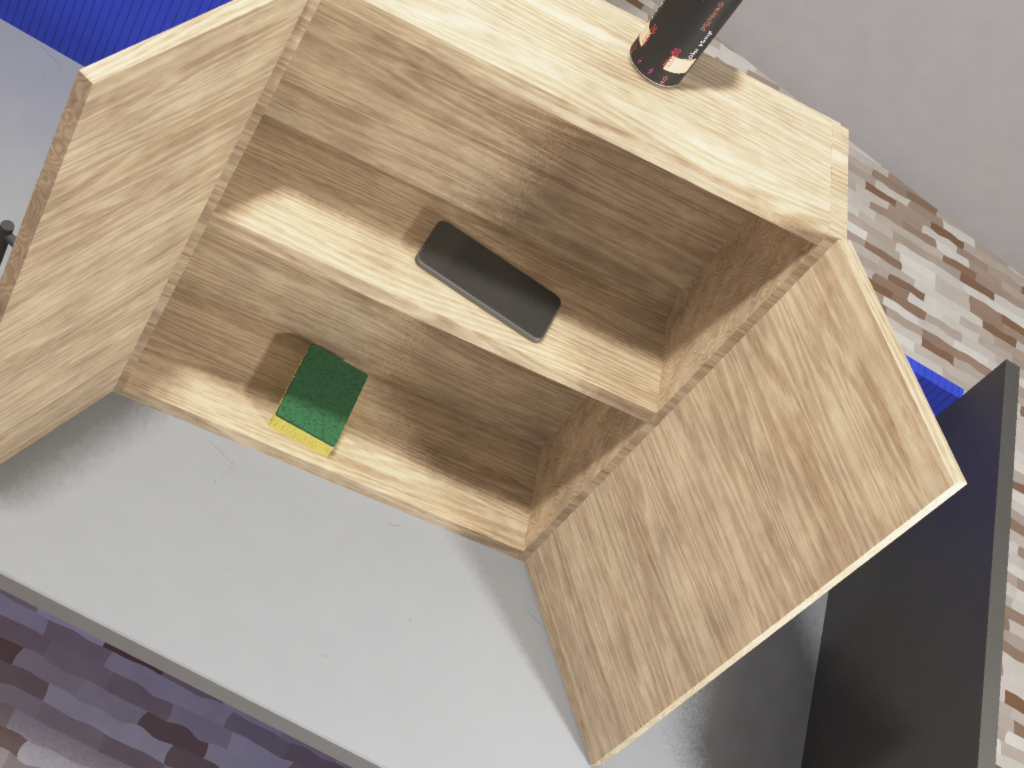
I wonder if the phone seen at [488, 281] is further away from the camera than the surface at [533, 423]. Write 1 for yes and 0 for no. 0
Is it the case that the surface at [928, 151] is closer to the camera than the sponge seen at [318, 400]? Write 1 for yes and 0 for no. 0
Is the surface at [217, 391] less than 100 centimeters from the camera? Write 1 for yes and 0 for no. 0
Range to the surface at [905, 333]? 390 centimeters
